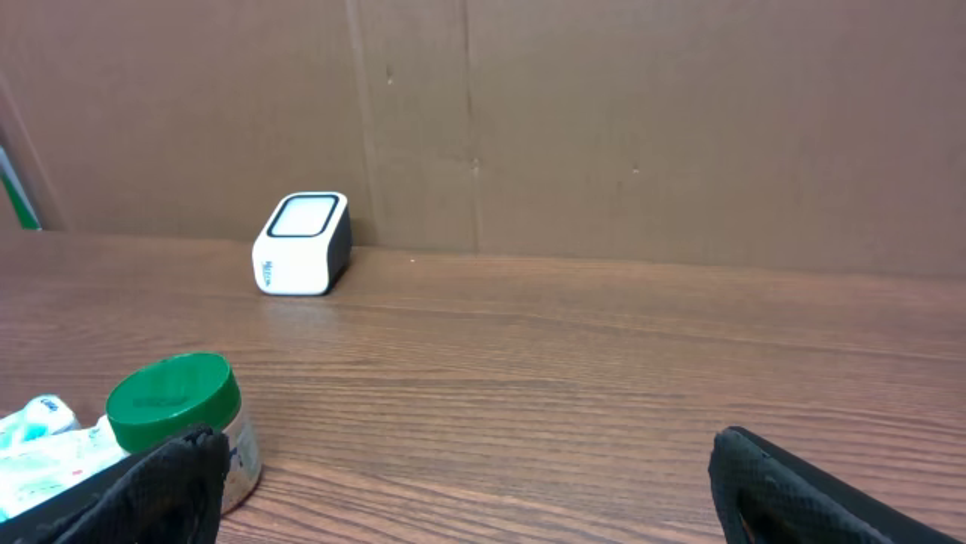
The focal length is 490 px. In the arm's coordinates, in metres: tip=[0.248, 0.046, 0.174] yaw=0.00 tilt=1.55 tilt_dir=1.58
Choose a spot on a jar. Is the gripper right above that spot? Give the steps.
Jar: pixel (178, 393)
Spot straight below the gripper: below the picture
Offset right in the picture: about -0.177 m
Offset up in the picture: about 0.148 m
Picture right, in the arm's axes = (cos(yaw), sin(yaw)) = (cos(0.00), sin(0.00)) = (1.000, 0.000)
Picture up, in the arm's axes = (-sin(yaw), cos(yaw)) = (0.000, 1.000)
Move = offset right * picture right + offset up * picture up = -0.177 * (1.000, 0.000) + 0.148 * (0.000, 1.000) = (-0.177, 0.148) m
Target = tip + move = (0.248, 0.046) + (-0.177, 0.148) = (0.071, 0.194) m
Length of the move = sqrt((-0.177)^2 + 0.148^2) = 0.231 m
Lined up (within 0.02 m)? 0.231 >= 0.02, so no
